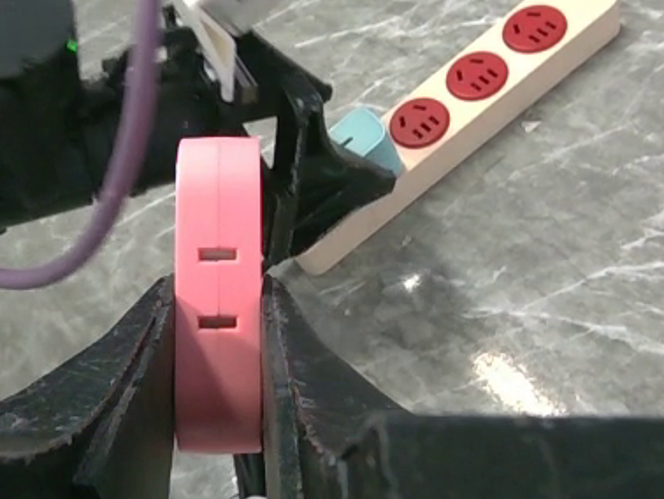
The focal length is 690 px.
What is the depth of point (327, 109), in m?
0.497
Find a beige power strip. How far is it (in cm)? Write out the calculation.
Pixel: (557, 28)
Endpoints: (422, 85), (475, 150)
Size in the image = sqrt((475 - 422)**2 + (150 - 85)**2) = 84 px
Physical size ~ 5.2 cm
Depth = focal length * physical size / size in the image = 690 * 5.2 / 84 = 42.7 cm
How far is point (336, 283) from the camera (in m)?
0.427
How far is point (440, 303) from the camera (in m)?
0.392
